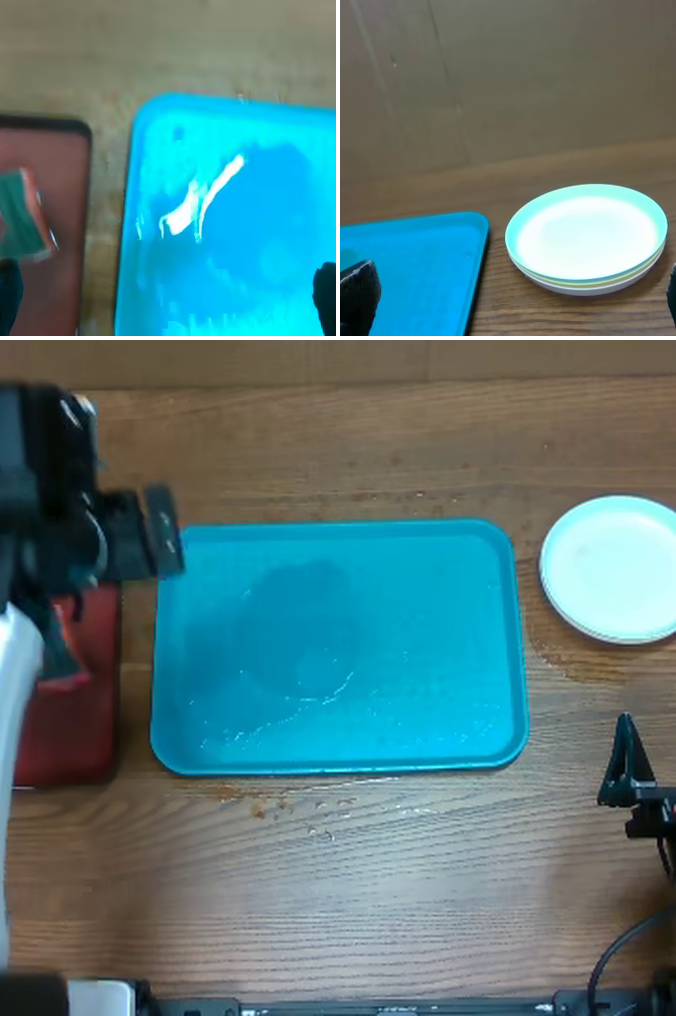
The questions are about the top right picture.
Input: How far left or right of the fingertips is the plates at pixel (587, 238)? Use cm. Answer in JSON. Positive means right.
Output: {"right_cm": 8}
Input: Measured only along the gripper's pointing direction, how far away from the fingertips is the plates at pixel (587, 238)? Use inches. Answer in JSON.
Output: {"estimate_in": 9}
